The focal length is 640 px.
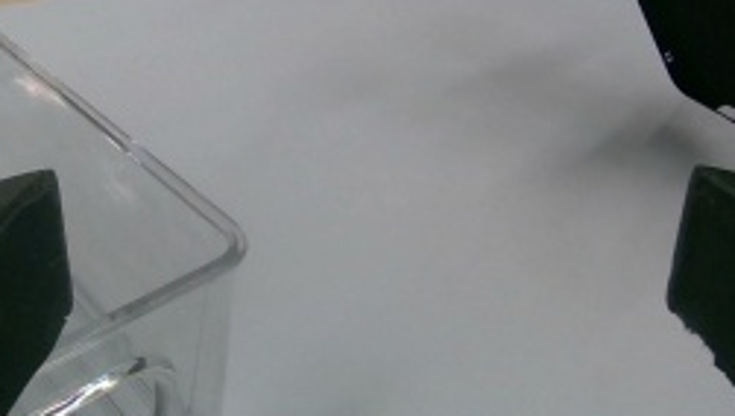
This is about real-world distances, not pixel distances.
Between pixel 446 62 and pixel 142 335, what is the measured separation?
337mm

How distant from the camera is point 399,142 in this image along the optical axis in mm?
322

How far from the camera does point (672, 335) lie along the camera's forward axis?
244 millimetres

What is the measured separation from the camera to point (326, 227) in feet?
0.846

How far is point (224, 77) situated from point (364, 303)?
0.592 ft

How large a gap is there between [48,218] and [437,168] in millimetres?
242

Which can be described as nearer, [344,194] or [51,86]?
[51,86]

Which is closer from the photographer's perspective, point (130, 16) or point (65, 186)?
point (65, 186)

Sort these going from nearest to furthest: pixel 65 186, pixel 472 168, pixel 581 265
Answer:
pixel 65 186
pixel 581 265
pixel 472 168

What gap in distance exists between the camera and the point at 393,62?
0.404m

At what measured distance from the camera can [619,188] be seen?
0.322m

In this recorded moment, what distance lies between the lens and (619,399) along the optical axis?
215 mm

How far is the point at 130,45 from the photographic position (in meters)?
0.365

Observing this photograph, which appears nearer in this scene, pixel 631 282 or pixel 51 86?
pixel 51 86

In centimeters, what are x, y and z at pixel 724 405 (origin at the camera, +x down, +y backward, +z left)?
(6.3, -22.1, -11.4)

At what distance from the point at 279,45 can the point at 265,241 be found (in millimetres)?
192

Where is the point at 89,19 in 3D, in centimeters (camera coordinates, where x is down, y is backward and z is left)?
(-12.2, -38.5, 18.0)

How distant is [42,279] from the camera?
8.0cm

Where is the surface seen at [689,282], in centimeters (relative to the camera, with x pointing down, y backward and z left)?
(1.0, -8.9, -4.2)

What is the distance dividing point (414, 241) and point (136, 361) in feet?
0.512

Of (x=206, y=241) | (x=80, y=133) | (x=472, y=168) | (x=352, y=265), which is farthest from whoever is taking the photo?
(x=472, y=168)

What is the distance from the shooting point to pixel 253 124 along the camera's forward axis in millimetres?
313

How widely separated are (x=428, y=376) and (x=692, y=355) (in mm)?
98
